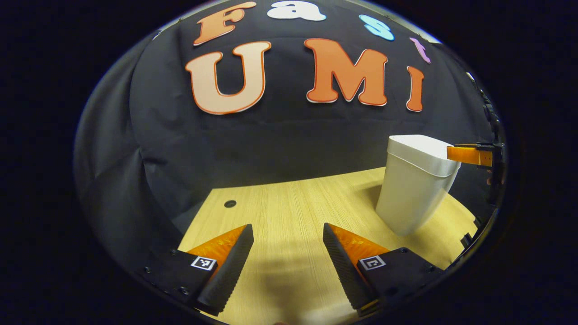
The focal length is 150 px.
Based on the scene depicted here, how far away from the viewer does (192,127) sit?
0.396 metres

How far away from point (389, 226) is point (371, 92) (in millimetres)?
525

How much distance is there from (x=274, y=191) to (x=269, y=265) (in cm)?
31.5

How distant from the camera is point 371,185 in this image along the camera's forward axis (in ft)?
1.655

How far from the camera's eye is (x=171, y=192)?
0.465 m

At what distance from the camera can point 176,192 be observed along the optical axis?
0.473 meters

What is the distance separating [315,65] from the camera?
1.154 feet

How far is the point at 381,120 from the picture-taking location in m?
0.493

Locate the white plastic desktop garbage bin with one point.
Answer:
(413, 189)

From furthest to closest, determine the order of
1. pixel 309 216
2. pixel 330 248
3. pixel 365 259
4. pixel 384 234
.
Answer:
1. pixel 309 216
2. pixel 384 234
3. pixel 330 248
4. pixel 365 259

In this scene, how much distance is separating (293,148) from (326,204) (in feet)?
0.806

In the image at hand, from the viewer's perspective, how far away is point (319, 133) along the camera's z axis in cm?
49.1

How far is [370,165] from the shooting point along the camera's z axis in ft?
1.951

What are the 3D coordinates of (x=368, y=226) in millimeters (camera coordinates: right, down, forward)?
(224, 194, 328)

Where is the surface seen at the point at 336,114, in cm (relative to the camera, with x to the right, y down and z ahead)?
(16.6, -20.4, 46.1)

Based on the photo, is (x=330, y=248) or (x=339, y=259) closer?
(x=339, y=259)

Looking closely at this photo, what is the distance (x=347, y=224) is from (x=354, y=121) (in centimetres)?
40.8

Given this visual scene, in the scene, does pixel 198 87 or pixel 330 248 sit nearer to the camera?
pixel 330 248
